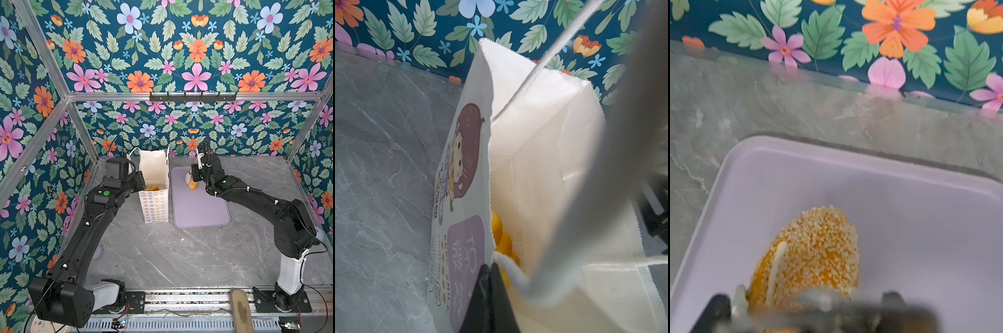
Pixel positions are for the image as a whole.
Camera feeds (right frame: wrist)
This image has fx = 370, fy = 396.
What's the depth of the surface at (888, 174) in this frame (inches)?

Close to 13.7 inches.

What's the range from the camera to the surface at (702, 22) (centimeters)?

I'd say 41.4 centimeters.

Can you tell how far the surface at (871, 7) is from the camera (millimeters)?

Looks like 345 millimeters.

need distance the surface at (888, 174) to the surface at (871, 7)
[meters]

Close to 0.152 meters.

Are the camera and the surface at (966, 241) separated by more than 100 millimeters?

yes

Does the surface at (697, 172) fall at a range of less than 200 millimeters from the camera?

no

